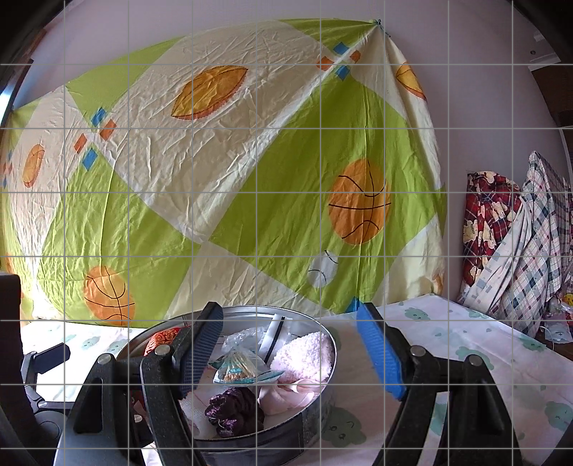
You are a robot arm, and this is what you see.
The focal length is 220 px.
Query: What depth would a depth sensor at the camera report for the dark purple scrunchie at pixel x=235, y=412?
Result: ~147 millimetres
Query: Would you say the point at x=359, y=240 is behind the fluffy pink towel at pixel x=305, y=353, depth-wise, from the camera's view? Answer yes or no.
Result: Yes
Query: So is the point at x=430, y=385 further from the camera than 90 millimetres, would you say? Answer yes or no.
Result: No
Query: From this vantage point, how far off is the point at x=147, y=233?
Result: ~337 millimetres
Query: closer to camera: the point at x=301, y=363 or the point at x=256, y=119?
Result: The point at x=301, y=363
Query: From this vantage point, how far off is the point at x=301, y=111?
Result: ~351 millimetres
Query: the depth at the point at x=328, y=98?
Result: ~358 millimetres
